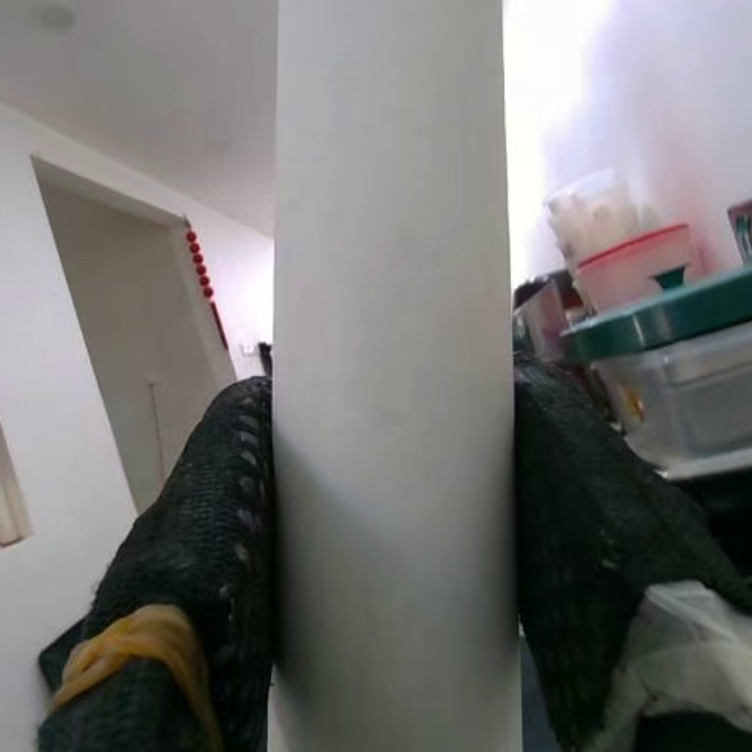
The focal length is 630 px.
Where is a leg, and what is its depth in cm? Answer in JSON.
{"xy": [394, 378], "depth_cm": 7.0}
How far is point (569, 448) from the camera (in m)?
0.07
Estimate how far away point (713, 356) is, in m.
0.38
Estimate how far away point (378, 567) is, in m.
0.07
